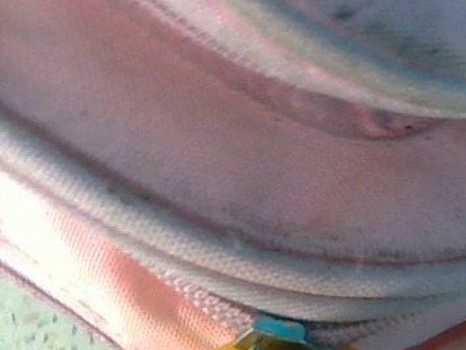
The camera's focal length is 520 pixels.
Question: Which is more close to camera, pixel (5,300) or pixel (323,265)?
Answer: pixel (323,265)

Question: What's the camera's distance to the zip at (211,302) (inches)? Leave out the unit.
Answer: 3

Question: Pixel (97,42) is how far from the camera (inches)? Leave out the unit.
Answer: 3

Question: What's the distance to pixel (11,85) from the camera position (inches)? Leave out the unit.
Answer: 3

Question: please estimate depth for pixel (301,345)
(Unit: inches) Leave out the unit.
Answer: 3

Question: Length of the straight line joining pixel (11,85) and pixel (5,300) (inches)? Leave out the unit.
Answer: 5

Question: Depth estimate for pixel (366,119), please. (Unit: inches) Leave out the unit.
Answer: 3

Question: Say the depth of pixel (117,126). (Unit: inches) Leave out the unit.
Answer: 3

